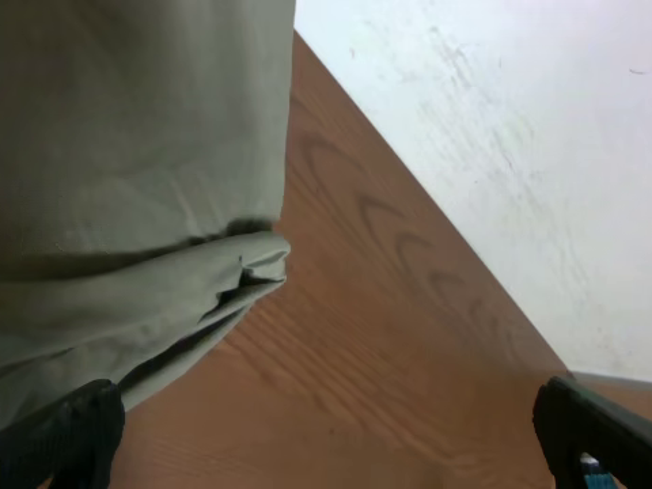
Tell me how much farther the gripper must advance to line up with the cloth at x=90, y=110. Round it. about 14cm
Please tell me if, in the camera image, the end effector must shift up or down to be aimed at the cloth. up
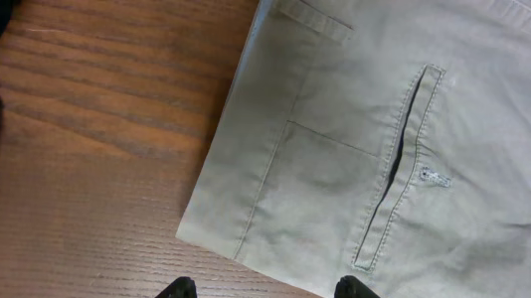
Tell me how much farther the gripper must advance to line up with the cloth at x=391, y=175. Round it. about 13cm
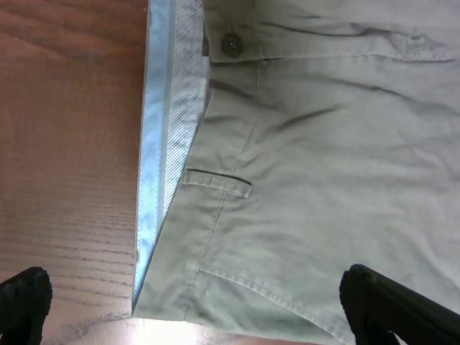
Tell me how much farther the gripper must advance to line up with the cloth at x=342, y=176. Round it. about 13cm
